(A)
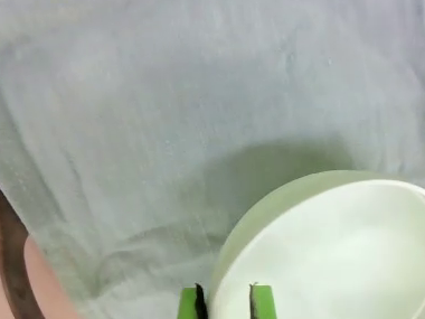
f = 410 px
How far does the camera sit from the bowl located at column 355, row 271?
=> 17 centimeters
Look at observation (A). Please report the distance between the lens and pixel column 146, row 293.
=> 20 centimeters
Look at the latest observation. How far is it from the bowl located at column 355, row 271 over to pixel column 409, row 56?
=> 10 centimeters
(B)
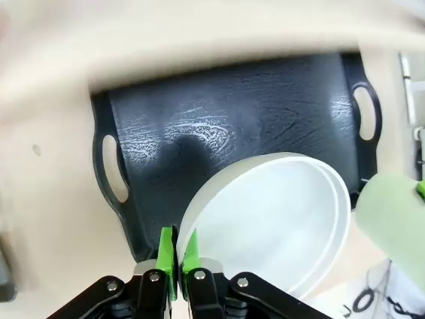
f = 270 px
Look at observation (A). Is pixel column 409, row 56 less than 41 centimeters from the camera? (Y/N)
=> Y
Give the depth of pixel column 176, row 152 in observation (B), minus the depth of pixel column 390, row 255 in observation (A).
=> 18 centimeters
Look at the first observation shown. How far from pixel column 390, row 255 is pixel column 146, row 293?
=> 12 centimeters
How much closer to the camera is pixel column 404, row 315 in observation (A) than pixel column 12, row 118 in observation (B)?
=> 13 centimeters
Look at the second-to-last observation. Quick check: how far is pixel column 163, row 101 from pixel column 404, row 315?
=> 15 centimeters
